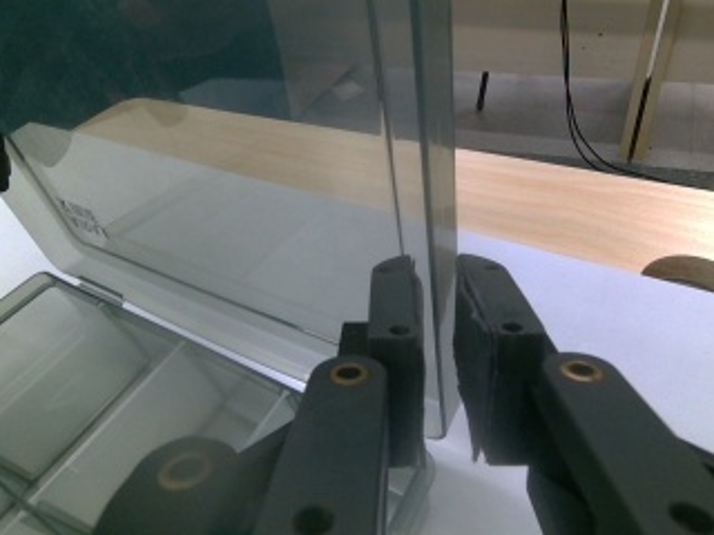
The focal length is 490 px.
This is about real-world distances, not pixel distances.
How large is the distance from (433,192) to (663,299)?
163 millimetres

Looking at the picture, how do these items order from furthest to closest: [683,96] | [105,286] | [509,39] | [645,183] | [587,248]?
[683,96]
[509,39]
[645,183]
[587,248]
[105,286]

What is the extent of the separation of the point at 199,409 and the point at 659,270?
0.750ft

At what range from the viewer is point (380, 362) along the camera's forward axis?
77 millimetres

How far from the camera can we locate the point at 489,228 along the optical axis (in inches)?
11.27

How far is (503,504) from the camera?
0.158 meters

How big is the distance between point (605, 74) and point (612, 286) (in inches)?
47.93

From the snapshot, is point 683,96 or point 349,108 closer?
point 349,108

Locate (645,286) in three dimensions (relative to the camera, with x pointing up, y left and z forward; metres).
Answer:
(-0.009, -0.129, 0.208)

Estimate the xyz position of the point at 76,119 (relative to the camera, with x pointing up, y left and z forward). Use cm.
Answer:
(5.3, 10.0, 18.1)

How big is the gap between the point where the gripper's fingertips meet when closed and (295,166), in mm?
48

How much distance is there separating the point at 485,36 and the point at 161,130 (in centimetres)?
128.7

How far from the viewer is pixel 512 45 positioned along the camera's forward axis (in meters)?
1.234

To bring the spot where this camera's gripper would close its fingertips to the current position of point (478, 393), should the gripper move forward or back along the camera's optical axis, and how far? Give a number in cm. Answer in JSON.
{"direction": "back", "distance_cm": 3.1}

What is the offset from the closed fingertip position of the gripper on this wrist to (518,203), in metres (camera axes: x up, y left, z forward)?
(0.046, -0.084, 0.184)

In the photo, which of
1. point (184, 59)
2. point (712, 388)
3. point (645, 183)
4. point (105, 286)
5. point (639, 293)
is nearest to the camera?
point (184, 59)

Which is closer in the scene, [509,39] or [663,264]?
[663,264]

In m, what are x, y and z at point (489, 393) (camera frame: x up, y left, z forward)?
(-0.020, -0.021, 0.077)

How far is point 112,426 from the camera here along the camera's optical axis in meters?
0.163

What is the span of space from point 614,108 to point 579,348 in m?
1.638

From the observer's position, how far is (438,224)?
9.8 cm

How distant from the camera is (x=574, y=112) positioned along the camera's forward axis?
1.558 meters

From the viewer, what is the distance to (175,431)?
0.609 ft

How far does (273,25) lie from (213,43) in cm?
2.5

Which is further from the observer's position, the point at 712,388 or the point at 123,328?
the point at 123,328

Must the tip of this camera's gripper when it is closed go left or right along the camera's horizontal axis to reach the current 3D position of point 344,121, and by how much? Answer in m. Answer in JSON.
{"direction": "left", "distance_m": 0.019}

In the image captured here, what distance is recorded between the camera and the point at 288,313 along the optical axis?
0.183 metres
